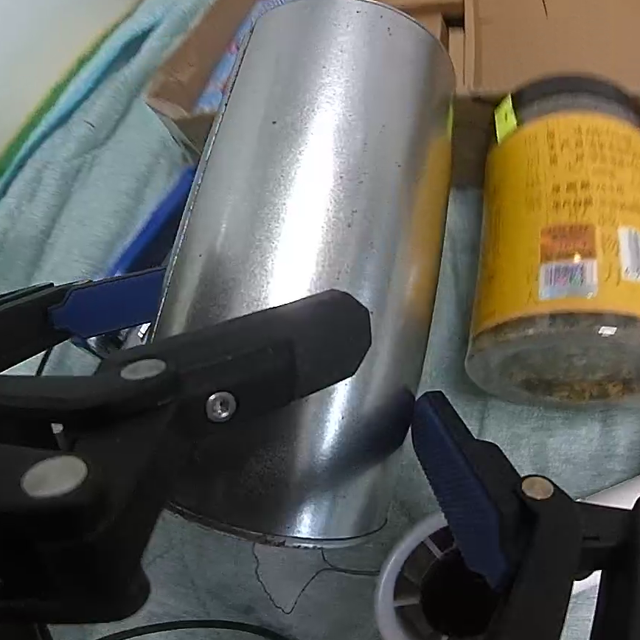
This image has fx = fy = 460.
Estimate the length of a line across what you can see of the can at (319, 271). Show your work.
True size ≈ 6.9 cm
Endpoints: (178, 239), (433, 297)
Apparent size = √((433 − 178)² + (297 − 239)²) = 262 px
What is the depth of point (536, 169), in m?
0.123
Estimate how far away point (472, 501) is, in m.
0.073
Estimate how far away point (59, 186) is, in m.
0.380
